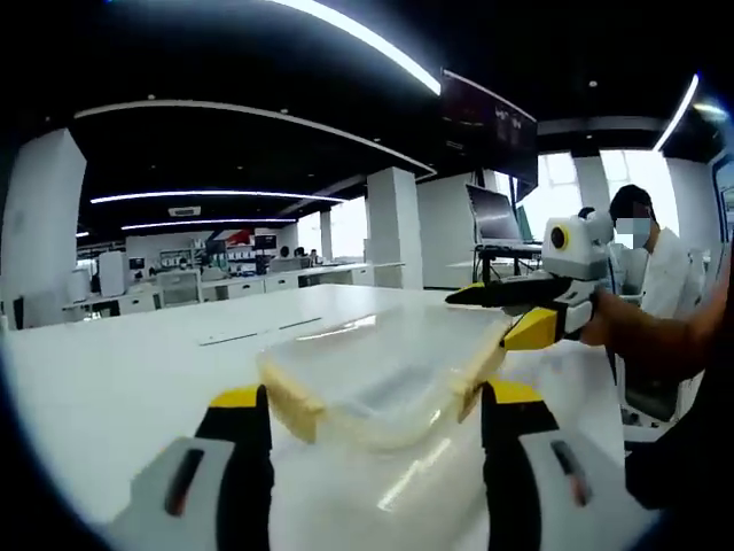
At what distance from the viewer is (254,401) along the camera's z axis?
8.2 centimetres

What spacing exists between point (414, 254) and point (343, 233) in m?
2.048

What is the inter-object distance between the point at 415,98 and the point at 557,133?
8.903 ft

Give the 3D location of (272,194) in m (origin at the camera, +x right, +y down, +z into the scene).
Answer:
(-2.214, -1.757, 4.803)

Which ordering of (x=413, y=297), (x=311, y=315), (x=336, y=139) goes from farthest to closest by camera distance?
1. (x=336, y=139)
2. (x=413, y=297)
3. (x=311, y=315)

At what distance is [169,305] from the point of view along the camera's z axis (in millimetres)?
1616

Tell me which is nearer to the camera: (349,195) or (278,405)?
(278,405)

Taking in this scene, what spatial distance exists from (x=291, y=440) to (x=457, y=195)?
520.9 centimetres

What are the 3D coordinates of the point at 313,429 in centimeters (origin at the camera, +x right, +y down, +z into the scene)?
(-2.7, 7.1, 9.1)

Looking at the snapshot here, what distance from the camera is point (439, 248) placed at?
5014 millimetres

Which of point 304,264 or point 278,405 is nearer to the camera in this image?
point 278,405

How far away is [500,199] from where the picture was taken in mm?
932

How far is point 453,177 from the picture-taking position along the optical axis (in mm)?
4702

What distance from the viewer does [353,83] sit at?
6.856 feet

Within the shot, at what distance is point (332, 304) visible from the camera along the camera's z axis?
0.739 m

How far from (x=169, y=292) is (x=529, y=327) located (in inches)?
97.09

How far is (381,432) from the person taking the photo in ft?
0.273
